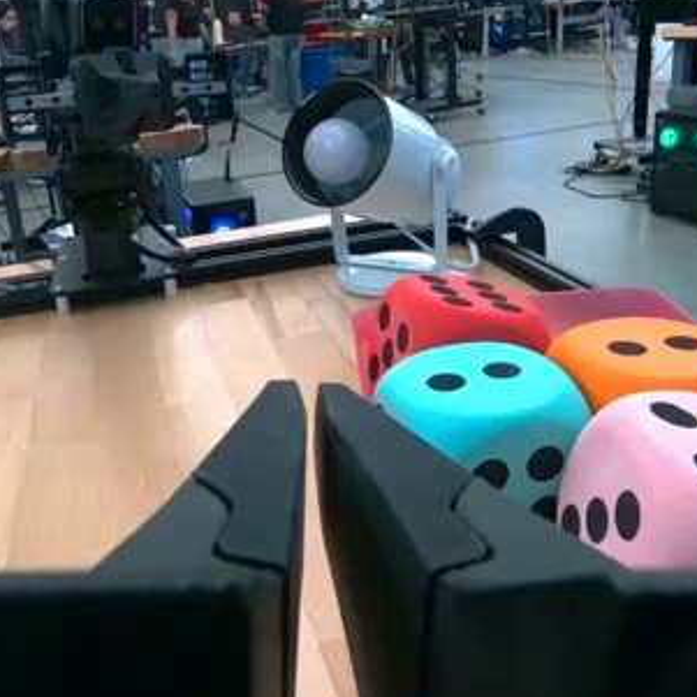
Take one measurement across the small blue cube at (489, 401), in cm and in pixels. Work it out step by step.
Actual span ~ 8.0 cm
Endpoints: (417, 354), (568, 453)
Span in the image = sqrt((568 - 417)**2 + (453 - 354)**2) = 181 px
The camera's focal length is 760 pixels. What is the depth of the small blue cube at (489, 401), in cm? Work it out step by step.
Distance = focal length * actual span / span in the image = 760 * 8.0 / 181 = 33.6 cm
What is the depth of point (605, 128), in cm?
481.3
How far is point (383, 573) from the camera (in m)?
0.07
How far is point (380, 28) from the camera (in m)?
5.17
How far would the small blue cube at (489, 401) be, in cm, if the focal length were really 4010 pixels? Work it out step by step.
Distance = focal length * actual span / span in the image = 4010 * 8.0 / 181 = 177.2 cm
